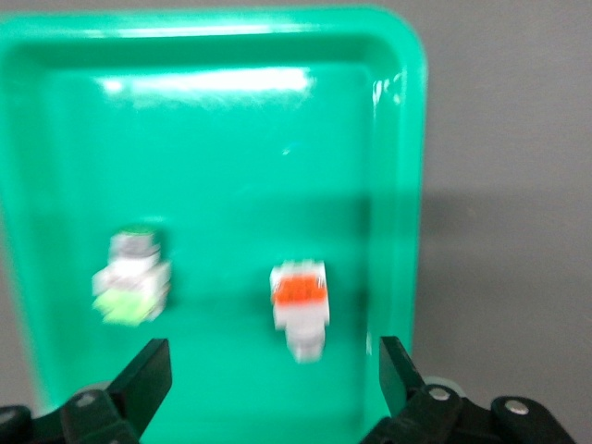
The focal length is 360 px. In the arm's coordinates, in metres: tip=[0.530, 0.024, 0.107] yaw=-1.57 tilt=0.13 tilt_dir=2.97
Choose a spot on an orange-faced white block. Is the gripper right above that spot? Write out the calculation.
Orange-faced white block: pixel (301, 305)
Spot straight below the gripper: (285, 294)
Offset right in the image: about 0.010 m
Offset up in the image: about -0.008 m
Image right, in the arm's axes = (cos(yaw), sin(yaw)) = (cos(-1.57), sin(-1.57)) = (0.001, -1.000)
Image up, in the arm's axes = (-sin(yaw), cos(yaw)) = (1.000, 0.001)
Move = offset right * image right + offset up * image up = 0.010 * (0.001, -1.000) + (-0.008) * (1.000, 0.001) = (-0.008, -0.010) m
Goal = tip + move = (0.530, 0.024) + (-0.008, -0.010) = (0.522, 0.014) m
Distance to move = sqrt((-0.008)^2 + (-0.010)^2) = 0.013 m
Lined up (within 0.02 m)? 0.013 < 0.02, so yes
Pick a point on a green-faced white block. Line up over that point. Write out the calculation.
Green-faced white block: pixel (132, 278)
Spot straight below the gripper: (285, 294)
Offset right in the image: about -0.102 m
Offset up in the image: about 0.012 m
Image right, in the arm's axes = (cos(yaw), sin(yaw)) = (cos(-1.57), sin(-1.57)) = (0.001, -1.000)
Image up, in the arm's axes = (-sin(yaw), cos(yaw)) = (1.000, 0.001)
Move = offset right * image right + offset up * image up = -0.102 * (0.001, -1.000) + 0.012 * (1.000, 0.001) = (0.012, 0.102) m
Goal = tip + move = (0.530, 0.024) + (0.012, 0.102) = (0.542, 0.126) m
Distance to move = sqrt(0.012^2 + 0.102^2) = 0.103 m
Lined up already (within 0.02 m)? 0.103 >= 0.02, so no
